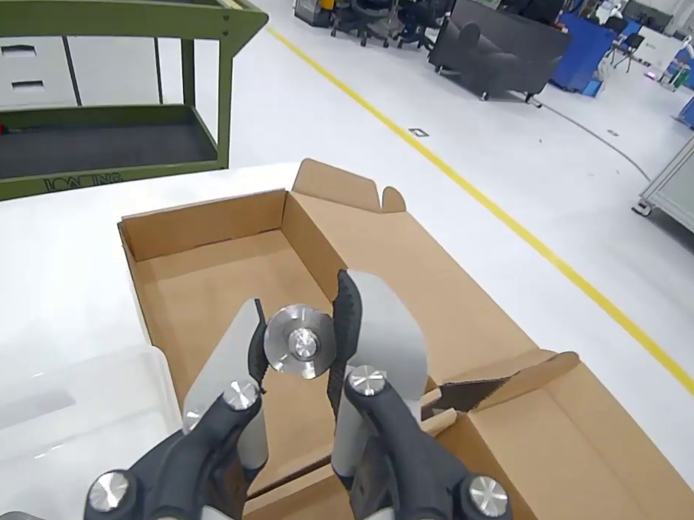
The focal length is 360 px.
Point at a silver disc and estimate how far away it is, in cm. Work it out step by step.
Location: (300, 336)
Edges: (292, 373), (309, 307)
Apparent span = √((309 - 292)² + (373 - 307)²) = 68 px
Actual span ≈ 2.2 cm
Distance = focal length × actual span / apparent span = 360 × 2.2 / 68 = 11.6 cm
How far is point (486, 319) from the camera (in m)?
0.487
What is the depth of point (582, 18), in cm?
353.9
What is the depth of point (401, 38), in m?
3.977
